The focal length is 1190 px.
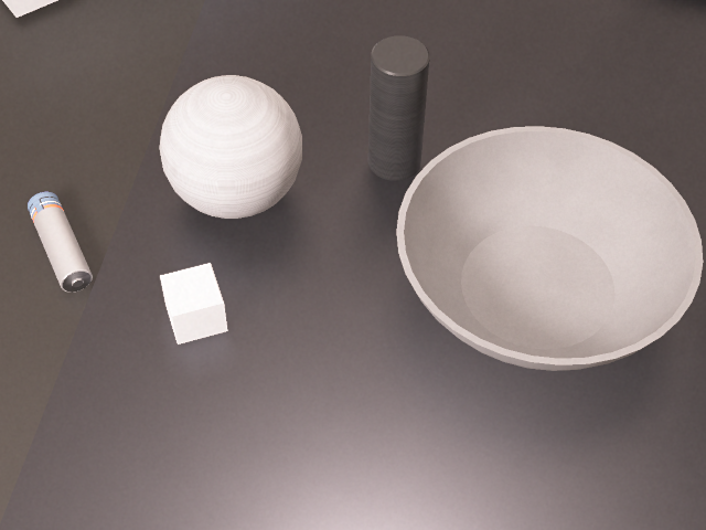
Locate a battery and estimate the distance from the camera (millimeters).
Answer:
(60,242), 522 millimeters

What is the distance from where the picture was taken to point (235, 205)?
0.513 meters

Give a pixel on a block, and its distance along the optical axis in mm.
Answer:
[194,303], 490 mm

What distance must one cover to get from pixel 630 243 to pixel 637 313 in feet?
0.121

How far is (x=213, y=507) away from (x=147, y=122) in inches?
8.39

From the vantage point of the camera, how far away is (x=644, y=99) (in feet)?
1.951

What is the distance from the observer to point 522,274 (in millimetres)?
523

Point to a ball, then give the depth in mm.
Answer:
[231, 147], 498 mm

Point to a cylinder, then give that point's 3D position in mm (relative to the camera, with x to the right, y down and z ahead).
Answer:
(397, 106), at (20, -69, 521)

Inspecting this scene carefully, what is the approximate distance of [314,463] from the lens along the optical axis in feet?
1.542

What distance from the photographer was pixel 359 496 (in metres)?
0.462

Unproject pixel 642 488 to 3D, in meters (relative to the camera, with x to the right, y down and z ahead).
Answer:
(0.113, 0.087, 0.465)

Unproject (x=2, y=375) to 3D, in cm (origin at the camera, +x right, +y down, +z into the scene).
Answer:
(-14.6, 4.6, 49.7)

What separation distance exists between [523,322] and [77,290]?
0.638ft

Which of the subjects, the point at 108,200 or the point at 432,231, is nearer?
the point at 432,231

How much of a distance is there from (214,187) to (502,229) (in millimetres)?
131

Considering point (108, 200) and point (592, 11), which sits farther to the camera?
point (592, 11)

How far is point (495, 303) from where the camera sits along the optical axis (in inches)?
20.20

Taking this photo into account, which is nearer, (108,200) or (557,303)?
(557,303)

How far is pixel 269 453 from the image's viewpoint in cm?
47.3

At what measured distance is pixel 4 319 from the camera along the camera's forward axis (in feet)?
1.686
